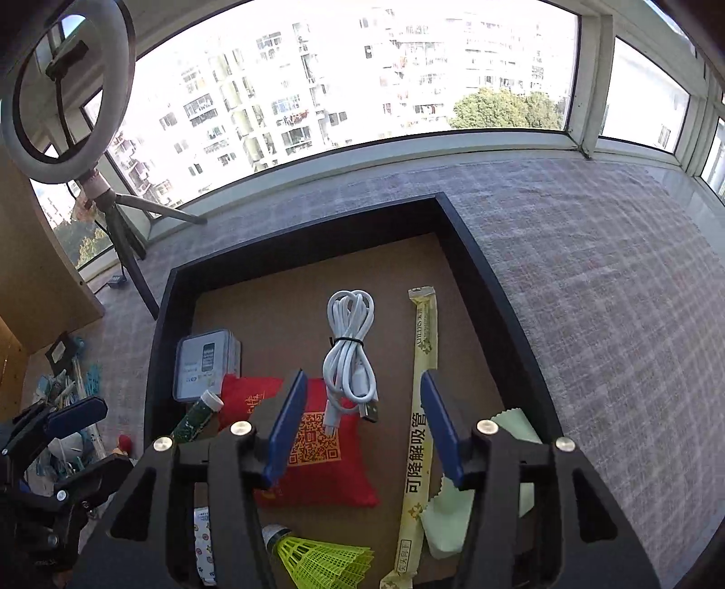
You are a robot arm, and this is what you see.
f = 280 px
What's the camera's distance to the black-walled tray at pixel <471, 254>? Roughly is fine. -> 22 cm
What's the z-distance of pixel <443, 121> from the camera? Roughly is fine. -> 38 cm
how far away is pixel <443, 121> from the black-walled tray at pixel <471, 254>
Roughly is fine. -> 31 cm
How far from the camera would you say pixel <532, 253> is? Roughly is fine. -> 27 cm
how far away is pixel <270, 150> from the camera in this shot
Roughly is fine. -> 38 cm
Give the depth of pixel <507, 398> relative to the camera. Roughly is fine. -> 18 cm
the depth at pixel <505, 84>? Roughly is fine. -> 32 cm
